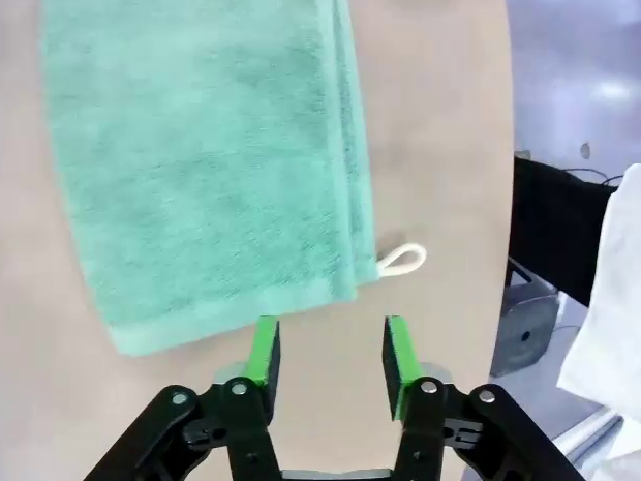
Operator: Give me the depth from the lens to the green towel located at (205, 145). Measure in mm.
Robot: The camera is 196mm from the green towel located at (205, 145).
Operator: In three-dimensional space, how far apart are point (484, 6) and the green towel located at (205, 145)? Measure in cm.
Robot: The distance is about 20.9cm.
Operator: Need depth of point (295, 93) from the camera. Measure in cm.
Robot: Somewhere near 19.8cm.
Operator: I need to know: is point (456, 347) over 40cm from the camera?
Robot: no
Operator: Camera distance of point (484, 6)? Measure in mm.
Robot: I'd estimate 208mm.
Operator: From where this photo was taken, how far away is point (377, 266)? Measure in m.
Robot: 0.247m, roughly.
